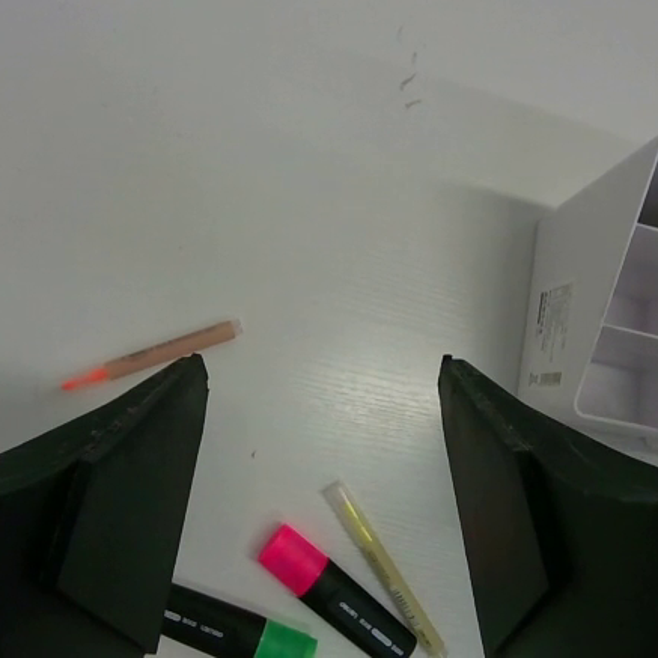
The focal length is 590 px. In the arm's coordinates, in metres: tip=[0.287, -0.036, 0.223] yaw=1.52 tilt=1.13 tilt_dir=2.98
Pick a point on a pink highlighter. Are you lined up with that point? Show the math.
Pink highlighter: pixel (319, 583)
Where the gripper would land if lowered straight down: (258, 417)
Error right in the picture ≈ 0.036 m
Error up in the picture ≈ -0.092 m
Picture right, in the arm's axes = (cos(yaw), sin(yaw)) = (cos(1.52), sin(1.52)) = (0.051, 0.999)
Picture up, in the arm's axes = (-sin(yaw), cos(yaw)) = (-0.999, 0.051)
Move = error right × picture right + error up × picture up = 0.036 × (0.051, 0.999) + (-0.092) × (-0.999, 0.051) = (0.094, 0.031) m
Goal = tip + move = (0.287, -0.036) + (0.094, 0.031) = (0.381, -0.005) m
Distance to move = √(0.094² + 0.031²) = 0.099 m
Lined up (within 0.02 m)? 0.099 ≥ 0.02, so no
